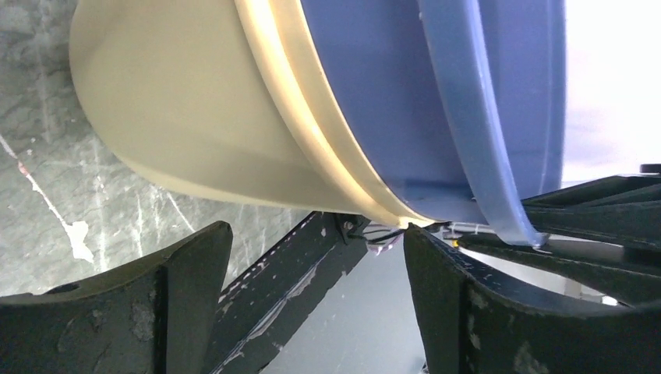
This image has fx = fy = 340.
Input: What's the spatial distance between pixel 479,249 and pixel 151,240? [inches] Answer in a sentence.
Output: The distance separating pixel 479,249 and pixel 151,240 is roughly 11 inches.
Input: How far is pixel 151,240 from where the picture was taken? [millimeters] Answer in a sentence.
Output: Pixel 151,240 has a depth from the camera of 301 millimeters.
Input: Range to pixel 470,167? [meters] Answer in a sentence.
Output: Looking through the camera, pixel 470,167 is about 0.09 meters away.
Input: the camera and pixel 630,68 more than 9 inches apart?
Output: Yes
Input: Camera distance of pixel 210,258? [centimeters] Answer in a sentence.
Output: Pixel 210,258 sits 12 centimeters from the camera.
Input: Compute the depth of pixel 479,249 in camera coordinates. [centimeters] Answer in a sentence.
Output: The camera is separated from pixel 479,249 by 14 centimeters.
